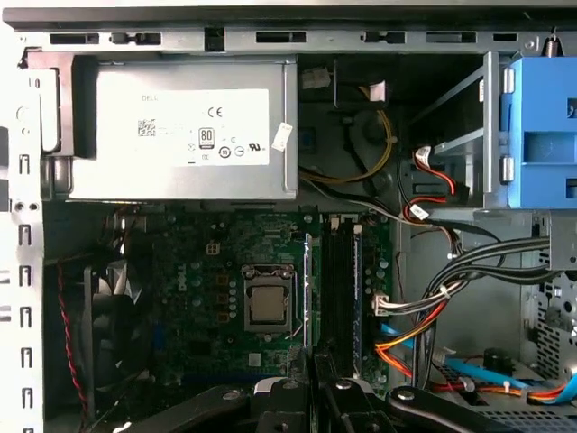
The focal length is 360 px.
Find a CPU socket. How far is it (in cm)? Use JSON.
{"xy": [269, 283], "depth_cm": 34.3}
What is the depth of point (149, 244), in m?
0.32
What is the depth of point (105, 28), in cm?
19.0
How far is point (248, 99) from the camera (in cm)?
20.1
